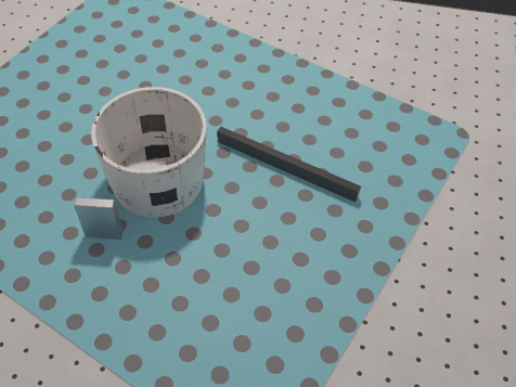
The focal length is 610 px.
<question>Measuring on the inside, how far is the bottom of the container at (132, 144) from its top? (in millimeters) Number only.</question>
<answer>78</answer>
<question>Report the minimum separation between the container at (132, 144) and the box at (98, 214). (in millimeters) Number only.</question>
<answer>19</answer>
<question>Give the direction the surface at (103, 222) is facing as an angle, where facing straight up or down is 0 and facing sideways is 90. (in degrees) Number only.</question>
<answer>90</answer>
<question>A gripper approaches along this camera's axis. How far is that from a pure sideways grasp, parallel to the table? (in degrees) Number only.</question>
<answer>54</answer>
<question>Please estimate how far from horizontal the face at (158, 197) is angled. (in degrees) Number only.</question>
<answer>85</answer>
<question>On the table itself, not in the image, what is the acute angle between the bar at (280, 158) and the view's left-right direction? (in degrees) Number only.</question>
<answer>28</answer>
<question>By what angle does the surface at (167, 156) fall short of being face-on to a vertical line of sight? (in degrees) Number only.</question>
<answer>0</answer>
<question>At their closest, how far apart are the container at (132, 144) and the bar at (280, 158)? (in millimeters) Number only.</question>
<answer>32</answer>
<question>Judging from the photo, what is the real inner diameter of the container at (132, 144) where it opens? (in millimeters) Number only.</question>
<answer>104</answer>
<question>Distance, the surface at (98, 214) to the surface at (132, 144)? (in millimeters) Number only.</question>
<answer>117</answer>
